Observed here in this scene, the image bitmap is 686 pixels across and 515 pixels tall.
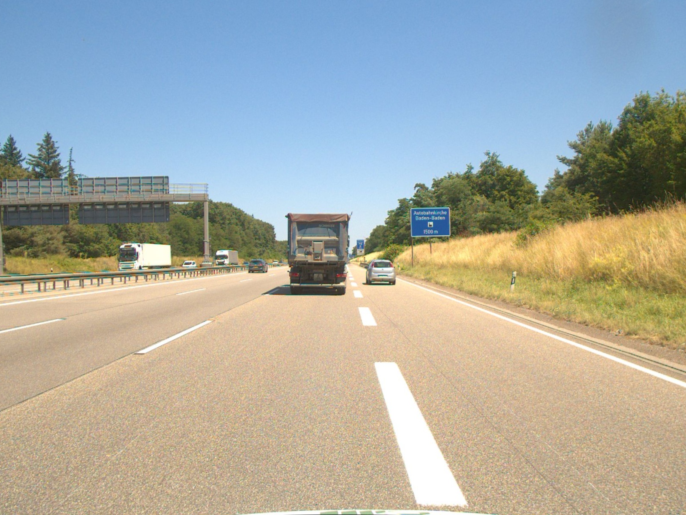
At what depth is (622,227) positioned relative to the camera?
24.4 metres

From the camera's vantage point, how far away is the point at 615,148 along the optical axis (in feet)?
190

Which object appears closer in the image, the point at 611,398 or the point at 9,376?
the point at 611,398

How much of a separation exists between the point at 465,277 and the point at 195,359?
29989 mm

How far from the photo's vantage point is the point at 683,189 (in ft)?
153

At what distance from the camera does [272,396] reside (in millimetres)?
7768

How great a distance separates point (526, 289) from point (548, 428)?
64.2ft

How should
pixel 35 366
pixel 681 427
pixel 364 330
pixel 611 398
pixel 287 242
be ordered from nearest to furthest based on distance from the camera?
pixel 681 427 → pixel 611 398 → pixel 35 366 → pixel 364 330 → pixel 287 242

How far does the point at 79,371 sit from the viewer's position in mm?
9435

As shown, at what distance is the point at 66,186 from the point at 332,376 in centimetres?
6884

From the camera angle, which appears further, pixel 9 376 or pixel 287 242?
pixel 287 242

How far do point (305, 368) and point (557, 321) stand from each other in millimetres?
9649

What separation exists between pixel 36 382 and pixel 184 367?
1.97 m

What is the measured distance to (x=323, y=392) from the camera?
8.10m

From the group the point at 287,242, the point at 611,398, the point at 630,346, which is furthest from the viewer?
the point at 287,242

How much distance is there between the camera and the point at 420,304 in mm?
24159

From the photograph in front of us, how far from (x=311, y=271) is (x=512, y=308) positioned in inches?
386

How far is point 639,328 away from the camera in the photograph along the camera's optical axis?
44.9ft

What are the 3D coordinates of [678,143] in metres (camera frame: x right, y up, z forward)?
(21.35, 6.90, 44.14)

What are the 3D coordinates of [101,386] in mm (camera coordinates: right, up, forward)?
(-2931, -1485, 8383)

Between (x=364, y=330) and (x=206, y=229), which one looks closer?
(x=364, y=330)

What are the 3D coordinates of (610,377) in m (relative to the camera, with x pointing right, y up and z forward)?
(3.55, -1.51, 9.22)

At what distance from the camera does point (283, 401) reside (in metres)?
7.43
